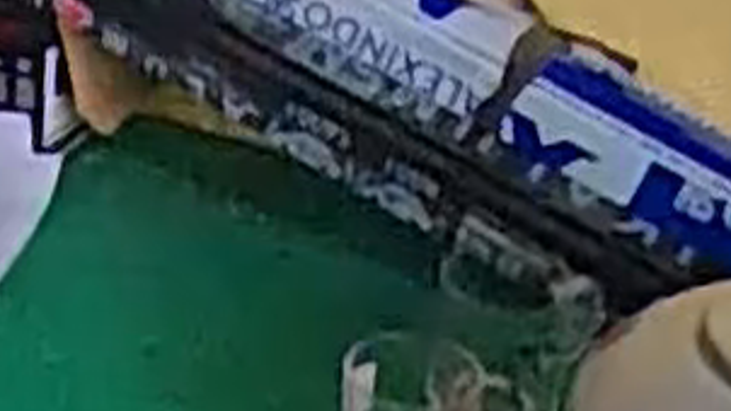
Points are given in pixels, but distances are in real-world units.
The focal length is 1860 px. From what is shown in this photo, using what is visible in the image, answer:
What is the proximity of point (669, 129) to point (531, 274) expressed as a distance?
0.448 feet

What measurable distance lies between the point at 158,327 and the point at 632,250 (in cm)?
27.9

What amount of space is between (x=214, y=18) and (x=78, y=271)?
17.0 cm

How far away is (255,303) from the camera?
1.076 m

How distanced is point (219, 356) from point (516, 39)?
259 mm

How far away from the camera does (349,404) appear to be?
897 millimetres

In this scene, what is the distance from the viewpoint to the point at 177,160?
1129 mm

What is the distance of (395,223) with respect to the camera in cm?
108.8

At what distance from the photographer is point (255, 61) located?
3.609ft

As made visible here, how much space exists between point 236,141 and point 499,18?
173 millimetres

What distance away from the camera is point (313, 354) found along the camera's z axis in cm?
103.3

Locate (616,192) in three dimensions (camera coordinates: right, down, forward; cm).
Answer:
(14.5, -0.8, 109.8)

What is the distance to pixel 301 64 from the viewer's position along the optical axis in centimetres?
109.5

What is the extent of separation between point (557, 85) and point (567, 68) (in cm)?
1.2

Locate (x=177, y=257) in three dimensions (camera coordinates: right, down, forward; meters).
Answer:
(-0.113, 0.031, 1.114)

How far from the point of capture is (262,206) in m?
1.126

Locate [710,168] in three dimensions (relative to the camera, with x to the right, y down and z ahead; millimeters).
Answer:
(200, -22, 1101)

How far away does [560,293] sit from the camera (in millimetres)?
1027
